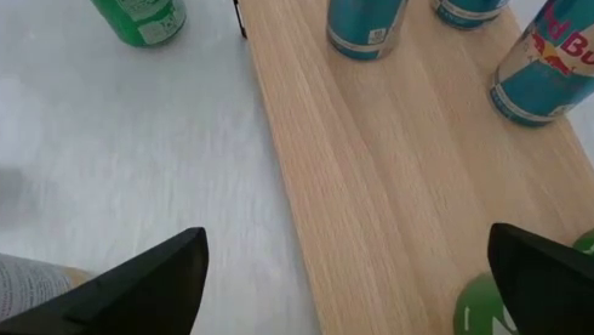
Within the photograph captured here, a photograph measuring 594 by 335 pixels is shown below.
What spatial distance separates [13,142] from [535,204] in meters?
0.392

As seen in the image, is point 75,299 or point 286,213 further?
point 286,213

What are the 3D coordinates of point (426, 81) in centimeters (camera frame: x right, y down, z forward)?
(9.0, -5.9, 27.3)

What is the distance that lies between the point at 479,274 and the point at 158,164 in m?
0.243

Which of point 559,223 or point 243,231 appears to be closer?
point 559,223

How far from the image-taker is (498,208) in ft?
0.785

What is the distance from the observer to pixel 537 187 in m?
0.242

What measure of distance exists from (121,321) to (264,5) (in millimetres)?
278

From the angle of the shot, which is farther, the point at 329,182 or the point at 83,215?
the point at 83,215

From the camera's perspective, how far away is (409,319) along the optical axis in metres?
0.220

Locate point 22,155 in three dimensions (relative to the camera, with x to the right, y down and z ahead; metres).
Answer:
(-0.221, -0.009, 0.323)

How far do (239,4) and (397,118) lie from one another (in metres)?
0.149

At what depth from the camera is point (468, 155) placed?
0.827 feet

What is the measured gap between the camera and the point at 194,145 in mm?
317

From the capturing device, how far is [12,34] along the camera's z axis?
1.203 feet

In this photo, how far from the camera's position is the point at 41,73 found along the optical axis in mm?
350

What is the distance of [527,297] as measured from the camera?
0.282 feet

